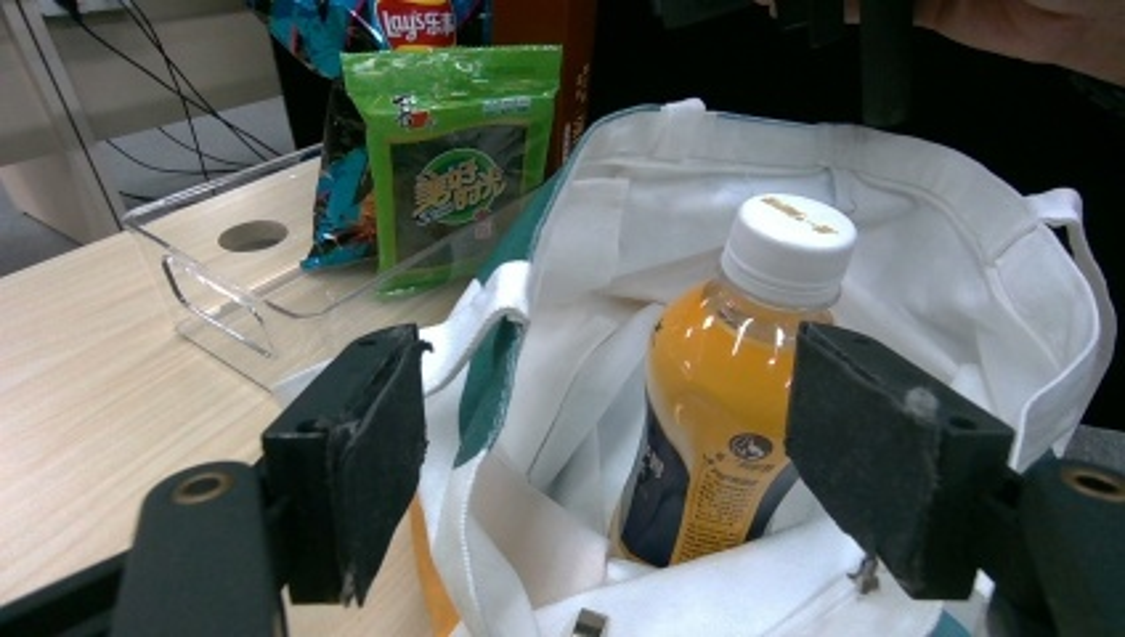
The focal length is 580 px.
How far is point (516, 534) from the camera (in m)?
0.21
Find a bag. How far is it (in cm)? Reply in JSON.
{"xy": [969, 290], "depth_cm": 27.1}
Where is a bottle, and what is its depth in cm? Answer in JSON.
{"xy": [712, 479], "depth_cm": 17.1}
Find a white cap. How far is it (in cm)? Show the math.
Position in the image: (786, 253)
Endpoints: (730, 231), (846, 270)
Size in the image = sqrt((846 - 730)^2 + (270 - 231)^2) = 122 px
True size: about 2.9 cm
Depth = focal length * true size / size in the image = 580 * 2.9 / 122 = 13.8 cm
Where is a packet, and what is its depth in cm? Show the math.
Position in the image: (455, 104)
Endpoints: (451, 48), (462, 274)
Size in the image = sqrt((462 - 451)^2 + (274 - 48)^2) = 226 px
True size: about 11.9 cm
Depth = focal length * true size / size in the image = 580 * 11.9 / 226 = 30.5 cm
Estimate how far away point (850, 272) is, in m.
0.34
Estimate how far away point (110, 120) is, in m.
1.33
